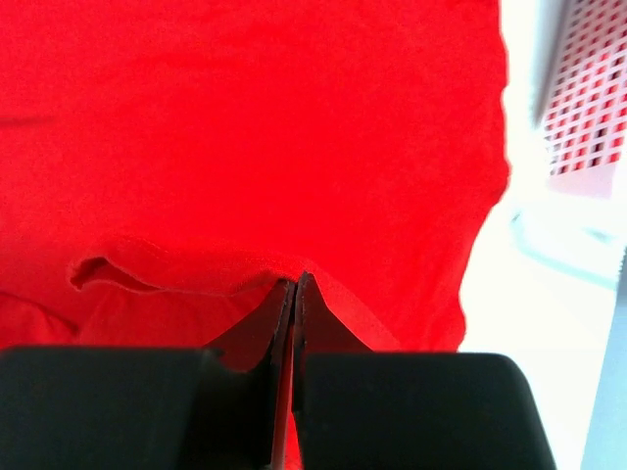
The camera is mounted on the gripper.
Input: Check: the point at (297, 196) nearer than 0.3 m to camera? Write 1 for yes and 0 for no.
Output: 1
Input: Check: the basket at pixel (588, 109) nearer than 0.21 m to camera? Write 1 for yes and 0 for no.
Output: 0
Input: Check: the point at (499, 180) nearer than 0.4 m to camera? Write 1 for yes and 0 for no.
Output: 1
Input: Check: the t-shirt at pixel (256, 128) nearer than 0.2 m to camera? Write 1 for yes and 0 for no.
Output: 0
